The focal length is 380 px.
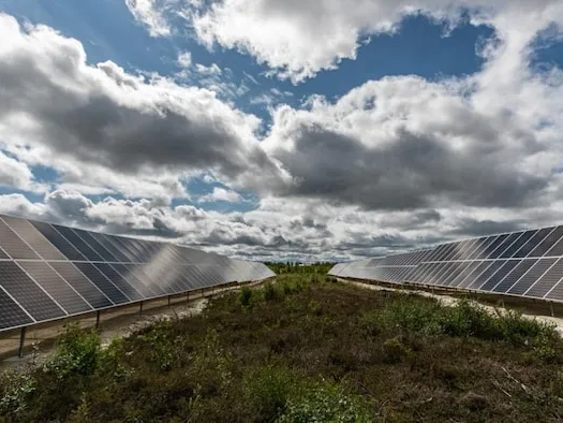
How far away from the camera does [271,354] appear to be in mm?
10384

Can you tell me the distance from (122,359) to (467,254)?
31.3 m

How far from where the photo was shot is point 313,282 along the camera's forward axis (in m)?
45.5

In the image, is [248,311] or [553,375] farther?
[248,311]

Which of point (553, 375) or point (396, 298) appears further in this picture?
point (396, 298)

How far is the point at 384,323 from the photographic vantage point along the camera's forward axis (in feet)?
45.1

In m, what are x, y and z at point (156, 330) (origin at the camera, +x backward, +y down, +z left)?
(-14.19, 4.46, 4.71)

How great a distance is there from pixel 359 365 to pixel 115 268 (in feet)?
47.7

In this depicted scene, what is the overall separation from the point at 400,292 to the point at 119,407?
27.2 m

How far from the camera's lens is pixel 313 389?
23.5 ft

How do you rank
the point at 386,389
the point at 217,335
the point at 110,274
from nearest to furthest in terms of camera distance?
the point at 386,389 < the point at 217,335 < the point at 110,274

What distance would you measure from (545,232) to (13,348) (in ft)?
96.5

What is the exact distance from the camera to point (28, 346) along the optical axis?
41.8 ft

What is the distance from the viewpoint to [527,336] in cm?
1223

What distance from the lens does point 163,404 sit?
287 inches

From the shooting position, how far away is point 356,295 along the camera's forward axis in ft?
90.9

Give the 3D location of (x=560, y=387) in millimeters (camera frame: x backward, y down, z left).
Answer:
(-7726, 3644, -5785)

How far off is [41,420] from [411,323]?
1133 centimetres

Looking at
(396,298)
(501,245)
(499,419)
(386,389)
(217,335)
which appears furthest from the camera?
(501,245)

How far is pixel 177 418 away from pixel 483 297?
2799 centimetres

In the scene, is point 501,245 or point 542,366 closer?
point 542,366

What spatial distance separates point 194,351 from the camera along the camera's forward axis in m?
11.2

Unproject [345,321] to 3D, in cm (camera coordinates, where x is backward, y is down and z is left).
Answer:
(-1549, 455, -266)
